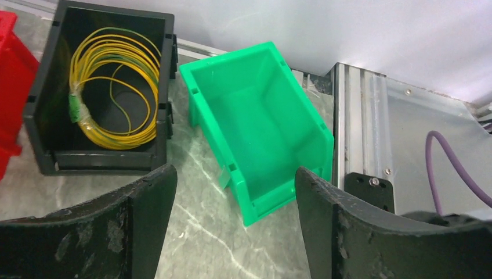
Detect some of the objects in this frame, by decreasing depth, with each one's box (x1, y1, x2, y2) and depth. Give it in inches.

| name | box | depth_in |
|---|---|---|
| green plastic bin | [180, 42, 334, 226] | 13.7 |
| yellow cable coil | [69, 27, 160, 150] | 11.5 |
| black plastic bin | [24, 0, 177, 175] | 10.2 |

